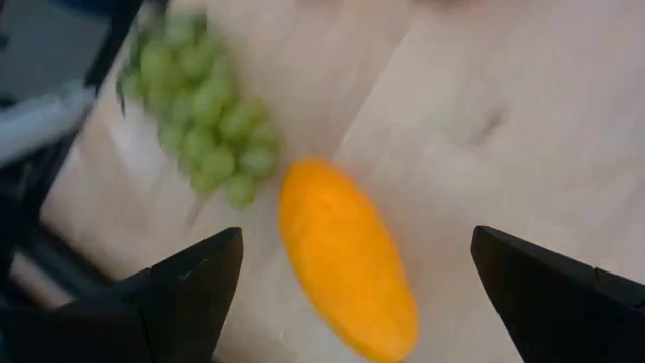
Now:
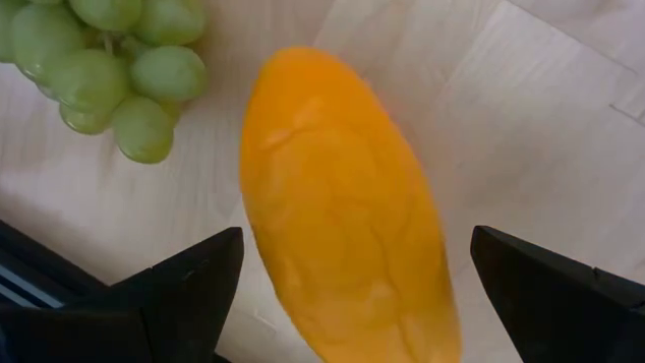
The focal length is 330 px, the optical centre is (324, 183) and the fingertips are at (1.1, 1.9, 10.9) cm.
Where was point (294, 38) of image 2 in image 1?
[321, 149]
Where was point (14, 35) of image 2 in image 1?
[187, 140]
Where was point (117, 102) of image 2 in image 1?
[228, 174]
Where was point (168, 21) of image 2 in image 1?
[260, 136]
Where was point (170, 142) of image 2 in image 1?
[251, 199]
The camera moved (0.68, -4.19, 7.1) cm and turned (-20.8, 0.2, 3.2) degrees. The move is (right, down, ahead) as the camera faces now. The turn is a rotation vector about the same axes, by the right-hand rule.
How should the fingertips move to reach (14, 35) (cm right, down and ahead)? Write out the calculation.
Match in image 1: (187, 140)
Lens distortion: small
Corrected for the turn = (187, 140) rotated by (20.8, -0.2, -3.2) degrees = (163, 15)
Disparity in x = 163 - 14 = 149 px
Pixels from centre = 163 - 324 = -161 px
Depth = (focal length · move right - pixels from centre · move ahead) / disparity = (330 · 0.68 - (-161) · 7.1) / 149 = (224.4 - (-1143.1)) / 149 = 1367.5 / 149 = 9.2 cm
Right of the camera = (x - centre x) · depth / focal length = (14 - 324) · 9.2 / 330 = -8.6 cm
Down from the camera = (y - centre y) · depth / focal length = (35 - 183) · 9.2 / 330 = -4.1 cm
From the fingertips = (right, down, depth) - fingertips = (-8.6, -4.1, 9.2) - (1.1, 1.9, 10.9) = (-9.7, -6.0, -1.7) cm
Between the fingers? no
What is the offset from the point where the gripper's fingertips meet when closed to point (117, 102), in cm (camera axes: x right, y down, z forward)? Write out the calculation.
Match in image 1: (228, 174)
Lens distortion: small
Corrected for the turn = (228, 174) rotated by (20.8, -0.2, -3.2) degrees = (215, 53)
Disparity in x = 215 - 117 = 98 px
Pixels from centre = 215 - 324 = -109 px
Depth = (focal length · move right - pixels from centre · move ahead) / disparity = (330 · 0.68 - (-109) · 7.1) / 98 = (224.4 - (-773.9)) / 98 = 998.3 / 98 = 10.2 cm
Right of the camera = (x - centre x) · depth / focal length = (117 - 324) · 10.2 / 330 = -6.4 cm
Down from the camera = (y - centre y) · depth / focal length = (102 - 183) · 10.2 / 330 = -2.5 cm
From the fingertips = (right, down, depth) - fingertips = (-6.4, -2.5, 10.2) - (1.1, 1.9, 10.9) = (-7.5, -4.4, -0.7) cm
Between the fingers? no
